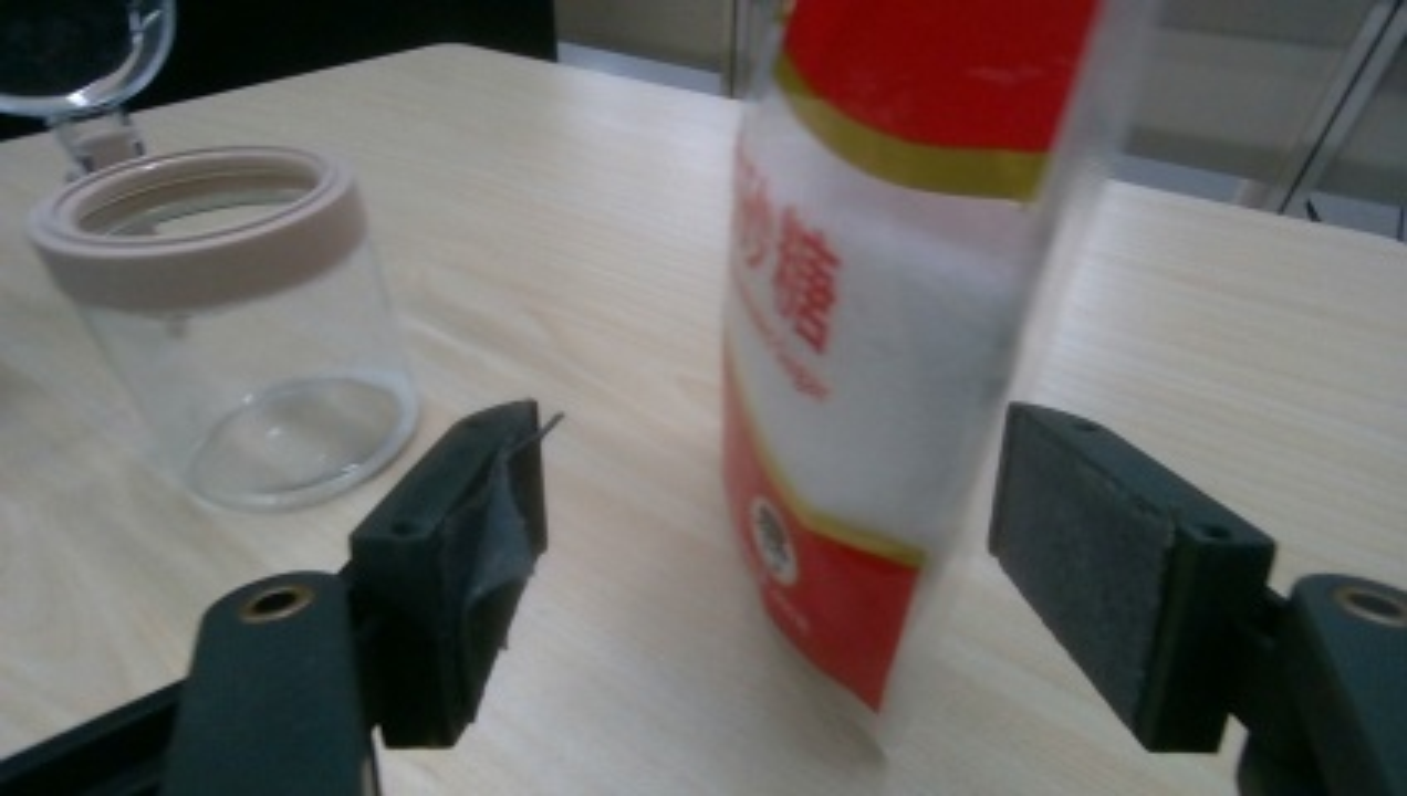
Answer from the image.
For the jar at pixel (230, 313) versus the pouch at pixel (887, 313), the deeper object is the jar.
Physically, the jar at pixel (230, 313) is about 11 cm in length.
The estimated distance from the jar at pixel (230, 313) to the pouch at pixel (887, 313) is 17 cm.
